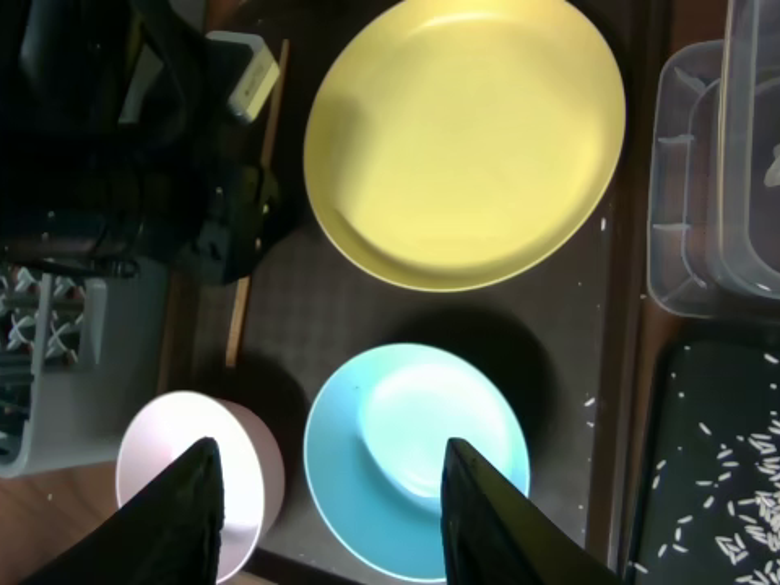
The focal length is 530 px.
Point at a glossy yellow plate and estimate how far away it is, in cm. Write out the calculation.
Pixel: (468, 119)
Edge pixels: (306, 145), (621, 145)
Size in the image = 621 - 306 = 315 px
Actual size ≈ 18.3 cm
Distance = focal length · actual size / size in the image = 530 · 18.3 / 315 = 30.8 cm
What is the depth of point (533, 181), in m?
0.297
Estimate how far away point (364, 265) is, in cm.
32.3
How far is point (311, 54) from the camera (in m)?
0.372
